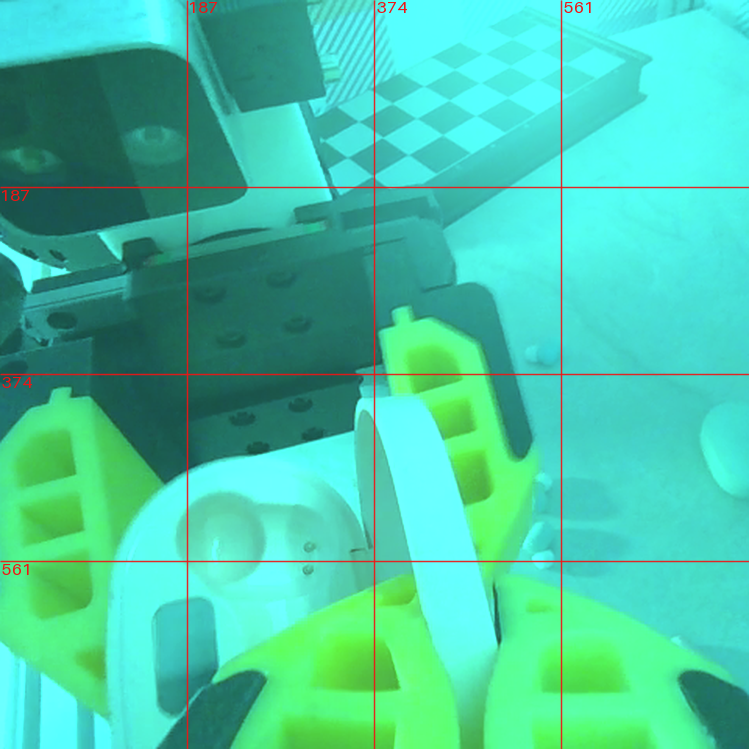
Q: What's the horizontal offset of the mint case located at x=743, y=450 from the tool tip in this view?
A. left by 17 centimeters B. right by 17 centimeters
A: B
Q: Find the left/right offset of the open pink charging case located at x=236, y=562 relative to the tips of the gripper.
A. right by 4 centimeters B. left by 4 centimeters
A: B
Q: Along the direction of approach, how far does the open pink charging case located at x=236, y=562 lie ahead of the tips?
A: 1 centimeter.
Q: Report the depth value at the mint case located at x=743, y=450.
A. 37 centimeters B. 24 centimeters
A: A
